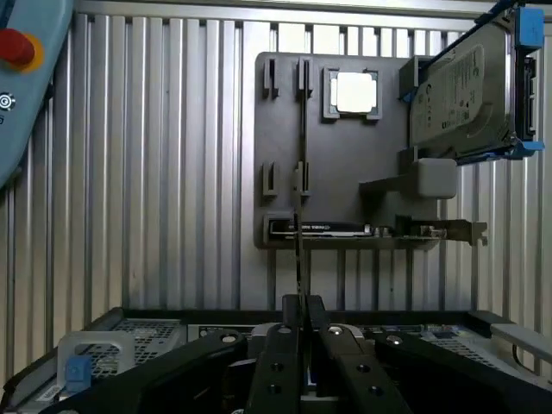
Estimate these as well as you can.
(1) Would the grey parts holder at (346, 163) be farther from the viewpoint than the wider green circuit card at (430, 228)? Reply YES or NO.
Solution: YES
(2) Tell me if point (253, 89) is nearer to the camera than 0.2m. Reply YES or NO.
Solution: NO
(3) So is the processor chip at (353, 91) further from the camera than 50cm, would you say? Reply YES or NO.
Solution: NO
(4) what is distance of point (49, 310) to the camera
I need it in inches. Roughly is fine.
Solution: 14in
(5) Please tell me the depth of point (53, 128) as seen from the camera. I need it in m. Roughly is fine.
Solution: 0.36m
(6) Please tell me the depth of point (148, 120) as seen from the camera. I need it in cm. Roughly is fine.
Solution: 37cm
